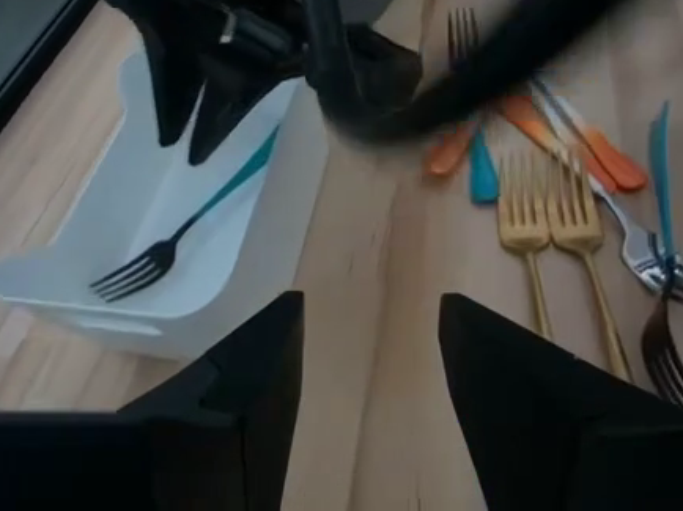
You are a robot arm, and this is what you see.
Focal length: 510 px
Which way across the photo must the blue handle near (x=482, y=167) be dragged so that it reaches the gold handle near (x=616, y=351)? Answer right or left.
Right.
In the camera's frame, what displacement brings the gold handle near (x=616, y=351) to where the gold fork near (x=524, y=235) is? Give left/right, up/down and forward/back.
2.8cm to the left; 5.5cm up; 4.4cm forward.
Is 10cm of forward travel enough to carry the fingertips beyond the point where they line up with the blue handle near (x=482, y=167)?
No.
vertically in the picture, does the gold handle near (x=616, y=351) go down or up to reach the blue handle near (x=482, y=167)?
Up.
